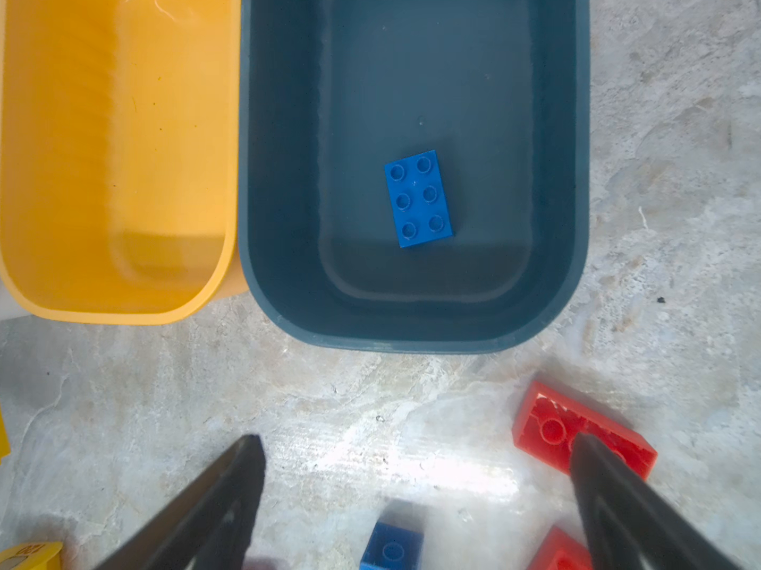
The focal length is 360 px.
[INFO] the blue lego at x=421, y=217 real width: 3 centimetres
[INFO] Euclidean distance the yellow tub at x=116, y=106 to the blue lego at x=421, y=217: 25 centimetres
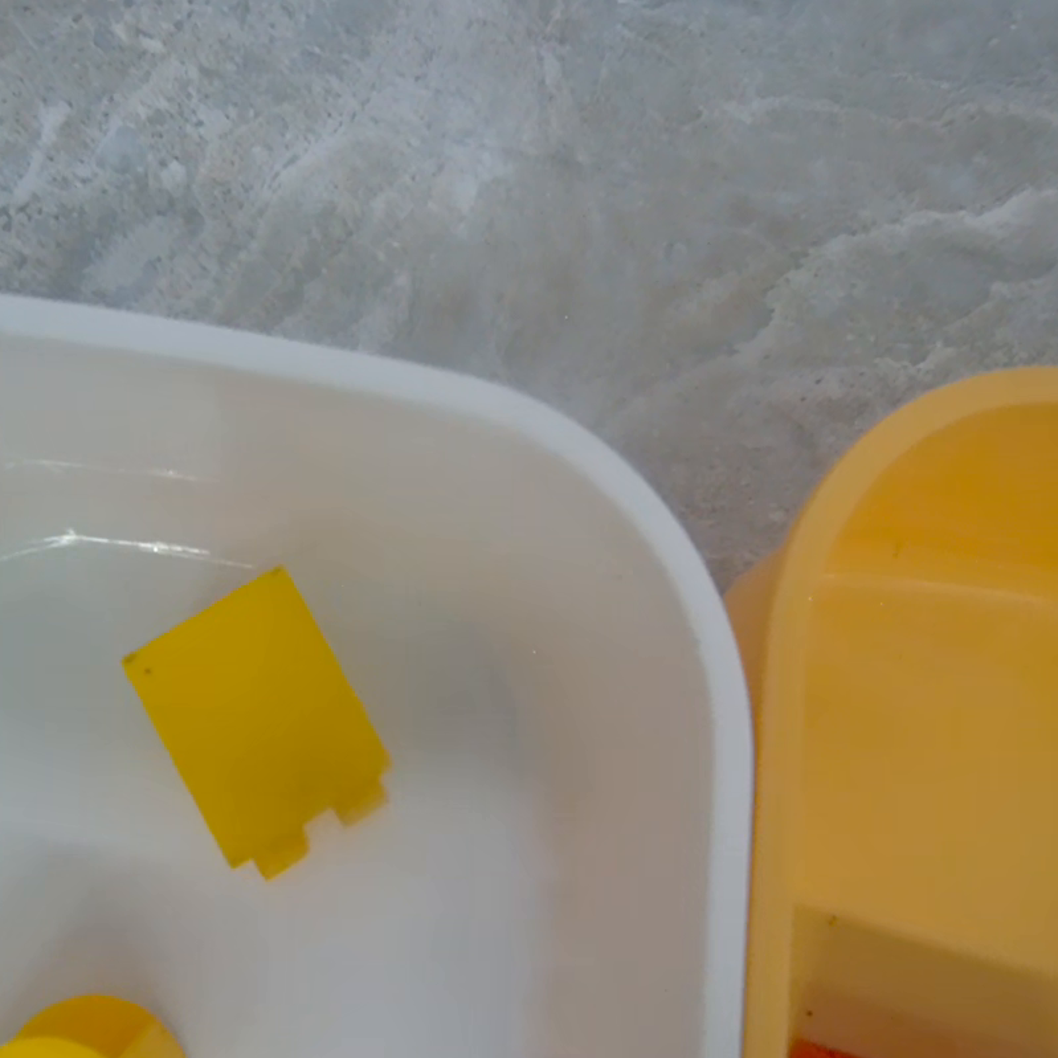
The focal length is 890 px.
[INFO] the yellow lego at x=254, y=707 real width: 3 centimetres
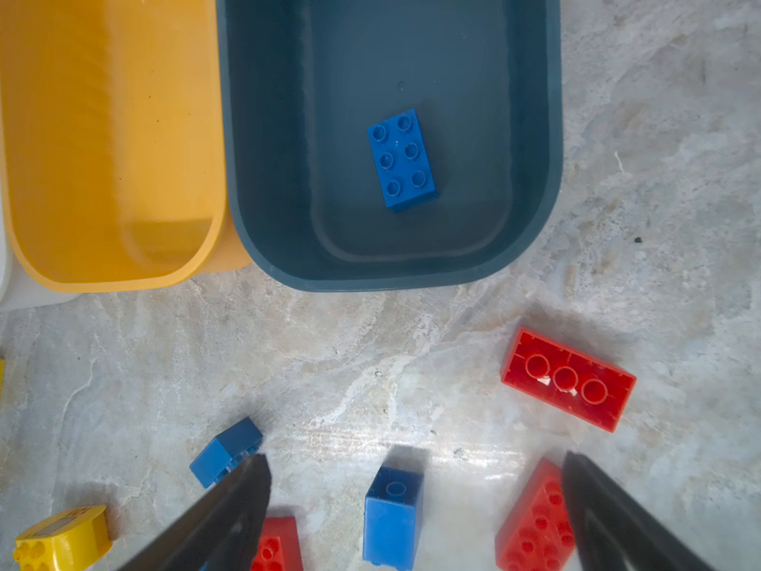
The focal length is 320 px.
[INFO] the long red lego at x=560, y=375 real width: 3 centimetres
